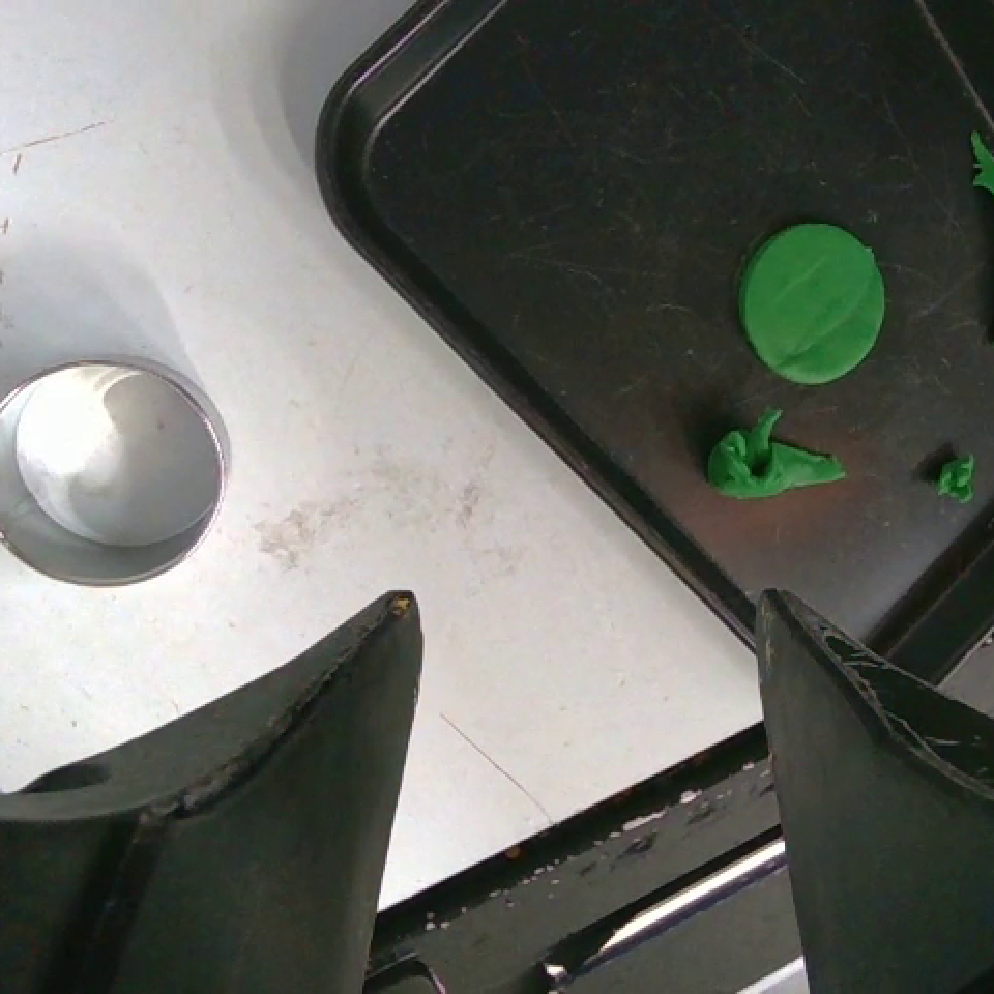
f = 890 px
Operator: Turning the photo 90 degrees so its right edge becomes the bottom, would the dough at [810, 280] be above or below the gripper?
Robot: below
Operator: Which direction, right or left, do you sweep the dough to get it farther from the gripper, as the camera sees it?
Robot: right
